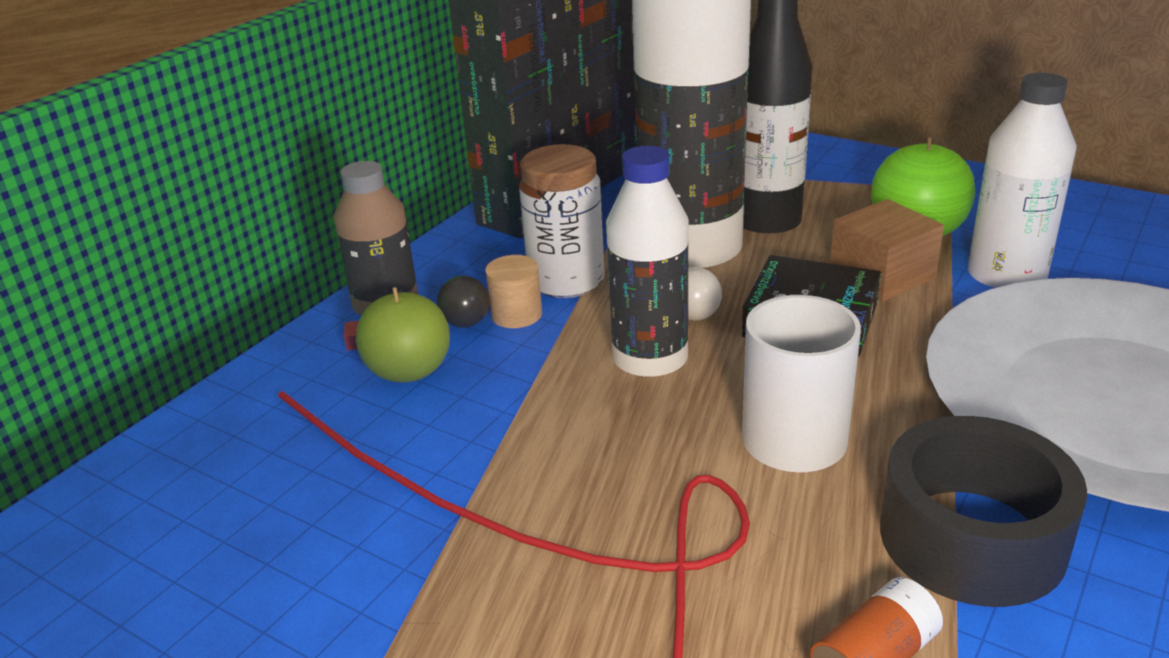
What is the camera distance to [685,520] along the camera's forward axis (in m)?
0.598

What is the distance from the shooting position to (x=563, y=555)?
586mm

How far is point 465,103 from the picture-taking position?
871 mm

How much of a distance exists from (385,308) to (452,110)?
63.4cm

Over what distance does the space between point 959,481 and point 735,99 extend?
33.3cm

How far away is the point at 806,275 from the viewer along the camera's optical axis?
2.538 feet

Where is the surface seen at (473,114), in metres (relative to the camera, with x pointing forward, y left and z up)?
(0.871, 0.093, 0.180)

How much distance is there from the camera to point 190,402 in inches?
28.75

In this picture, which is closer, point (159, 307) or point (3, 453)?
point (3, 453)

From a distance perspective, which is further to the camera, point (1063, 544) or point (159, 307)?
point (159, 307)

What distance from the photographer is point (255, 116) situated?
1030 millimetres

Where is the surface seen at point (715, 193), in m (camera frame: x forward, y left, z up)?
(0.815, -0.103, 0.107)

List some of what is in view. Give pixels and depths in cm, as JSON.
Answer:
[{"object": "bottle", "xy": [372, 237], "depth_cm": 77.3}]

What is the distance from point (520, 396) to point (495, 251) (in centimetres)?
21.2

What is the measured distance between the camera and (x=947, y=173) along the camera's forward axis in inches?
32.29

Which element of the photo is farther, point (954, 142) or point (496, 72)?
point (954, 142)

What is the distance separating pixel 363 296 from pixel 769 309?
329 millimetres

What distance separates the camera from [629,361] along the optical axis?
0.725 m
